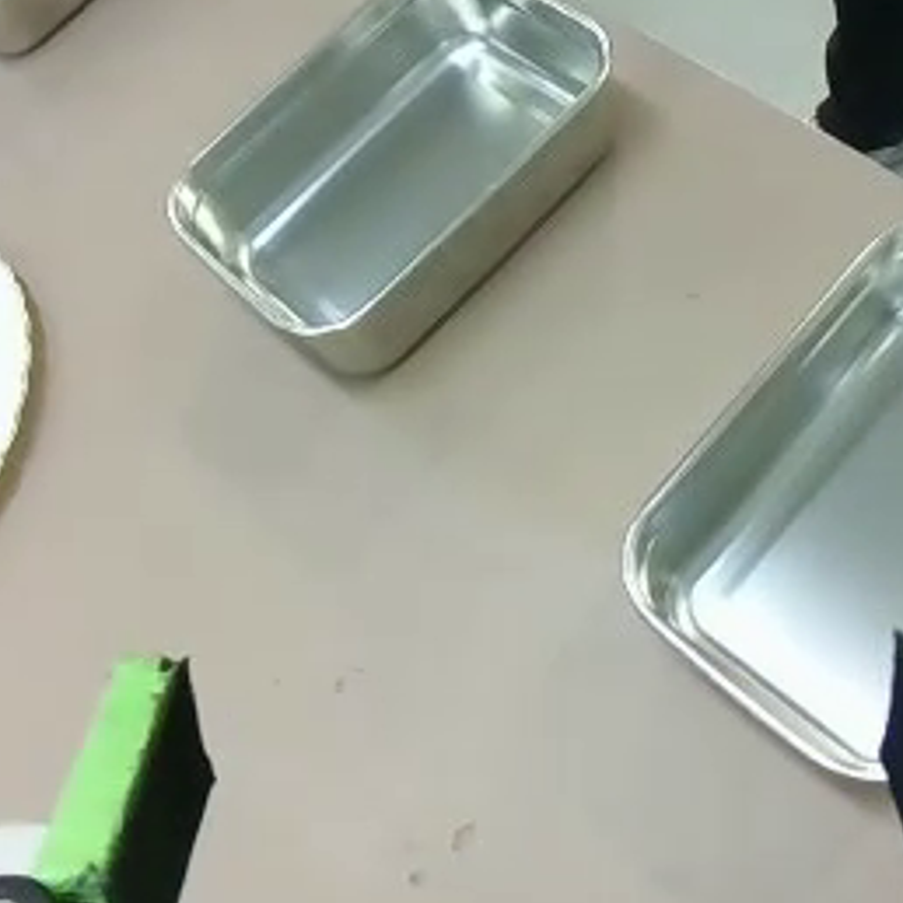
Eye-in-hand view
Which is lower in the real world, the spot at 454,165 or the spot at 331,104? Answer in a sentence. It's the spot at 454,165.
